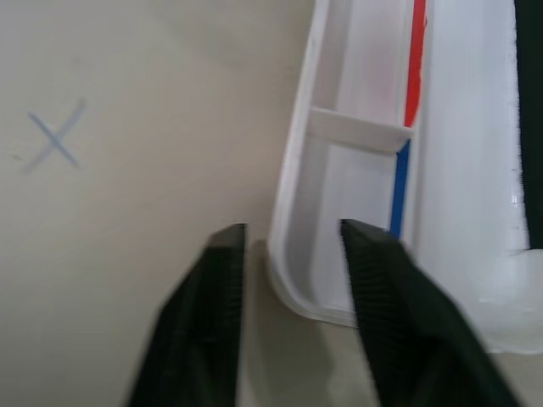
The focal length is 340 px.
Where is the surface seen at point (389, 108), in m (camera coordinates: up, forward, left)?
(0.039, 0.137, -0.050)

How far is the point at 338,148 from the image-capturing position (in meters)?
0.125

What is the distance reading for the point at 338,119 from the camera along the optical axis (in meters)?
0.117

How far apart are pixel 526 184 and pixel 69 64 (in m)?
0.179

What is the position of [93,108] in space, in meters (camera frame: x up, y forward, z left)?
(0.037, 0.130, 0.068)

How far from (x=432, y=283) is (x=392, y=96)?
0.313 ft

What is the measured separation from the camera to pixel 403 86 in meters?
0.137

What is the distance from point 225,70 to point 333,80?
4.5 centimetres

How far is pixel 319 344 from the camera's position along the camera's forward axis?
0.331 feet

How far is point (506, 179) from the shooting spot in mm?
117

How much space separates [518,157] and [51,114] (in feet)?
0.572

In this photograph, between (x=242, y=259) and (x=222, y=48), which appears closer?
(x=242, y=259)

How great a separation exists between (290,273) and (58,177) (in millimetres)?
90

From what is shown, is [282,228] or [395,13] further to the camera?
[395,13]

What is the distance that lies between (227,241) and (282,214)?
0.080 ft

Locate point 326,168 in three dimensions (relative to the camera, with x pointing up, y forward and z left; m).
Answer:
(0.013, 0.123, -0.022)

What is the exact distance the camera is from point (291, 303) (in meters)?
0.097

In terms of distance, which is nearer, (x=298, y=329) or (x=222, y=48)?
(x=298, y=329)

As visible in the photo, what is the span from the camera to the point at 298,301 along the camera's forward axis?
0.097 metres

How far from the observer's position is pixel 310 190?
12.0 centimetres

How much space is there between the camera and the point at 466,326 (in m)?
0.063
